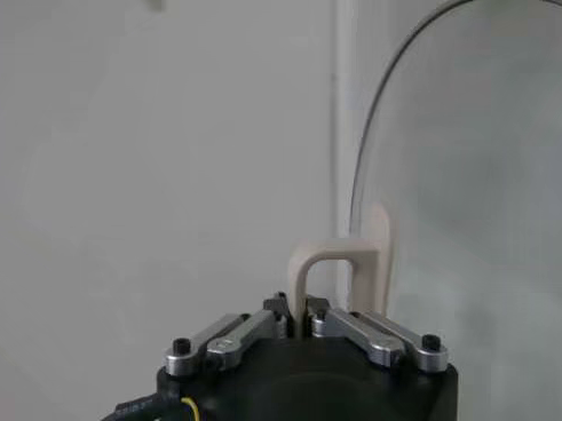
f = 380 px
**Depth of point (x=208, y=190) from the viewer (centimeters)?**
54

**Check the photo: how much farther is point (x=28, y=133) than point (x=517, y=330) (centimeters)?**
27

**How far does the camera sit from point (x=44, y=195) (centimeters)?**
51

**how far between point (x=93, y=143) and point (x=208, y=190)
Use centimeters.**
17

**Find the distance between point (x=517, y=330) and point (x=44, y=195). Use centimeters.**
55

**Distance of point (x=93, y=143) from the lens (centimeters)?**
50

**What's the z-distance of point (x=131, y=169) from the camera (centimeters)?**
52

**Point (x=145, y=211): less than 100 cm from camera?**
yep

